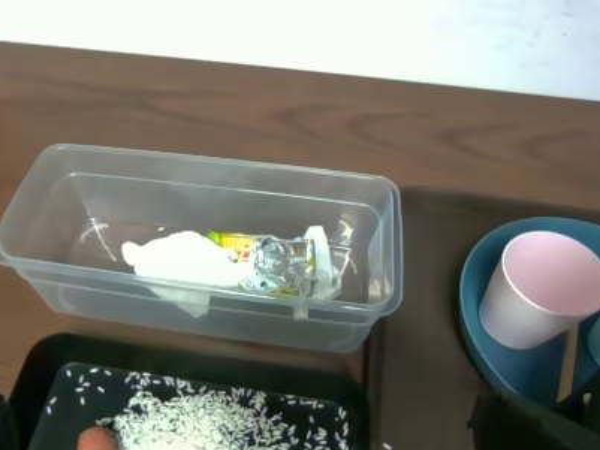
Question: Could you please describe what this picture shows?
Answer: A tabletop is seen from above with a clear plastic container holding a few items, a dark tray with scattered white grains, and a blue dish with a cup in it.

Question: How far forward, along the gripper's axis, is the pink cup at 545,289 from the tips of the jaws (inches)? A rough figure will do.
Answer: roughly 10 in

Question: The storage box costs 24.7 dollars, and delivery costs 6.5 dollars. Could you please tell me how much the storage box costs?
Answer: The storage box costs 24.7 dollars.

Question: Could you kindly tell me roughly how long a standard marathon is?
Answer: About 42.2 kilometres

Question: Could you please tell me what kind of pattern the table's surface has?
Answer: It has a brown wood-grain pattern.

